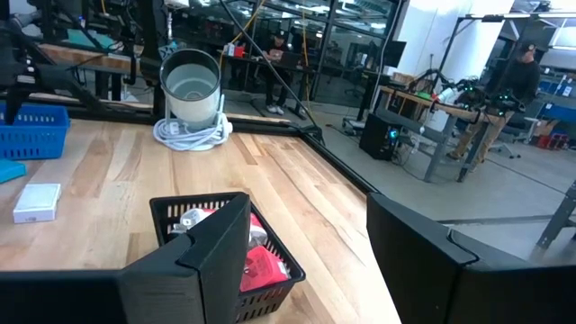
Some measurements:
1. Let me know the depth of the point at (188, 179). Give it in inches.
19.3
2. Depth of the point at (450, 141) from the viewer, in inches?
126.1
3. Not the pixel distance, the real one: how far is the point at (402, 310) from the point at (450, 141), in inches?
141.6
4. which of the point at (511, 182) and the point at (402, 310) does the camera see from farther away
point at (511, 182)
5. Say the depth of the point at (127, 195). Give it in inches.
16.1
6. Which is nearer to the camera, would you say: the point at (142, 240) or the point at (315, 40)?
point at (142, 240)
